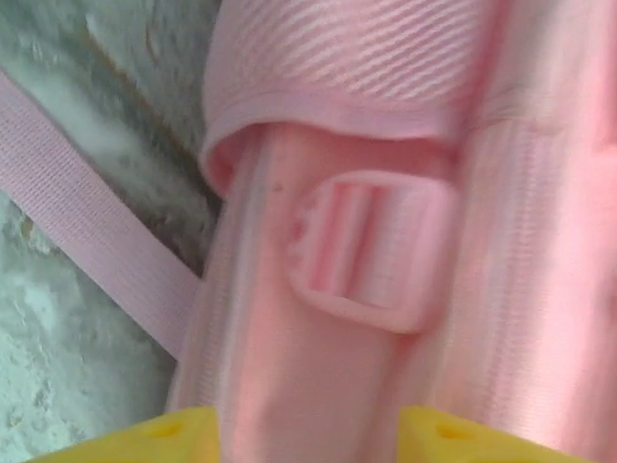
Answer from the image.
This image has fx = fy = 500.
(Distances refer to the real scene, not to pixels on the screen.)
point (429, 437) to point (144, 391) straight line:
15cm
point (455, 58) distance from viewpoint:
11cm
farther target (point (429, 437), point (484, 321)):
point (484, 321)
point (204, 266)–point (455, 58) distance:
13cm
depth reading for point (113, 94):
18cm
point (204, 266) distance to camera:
21cm
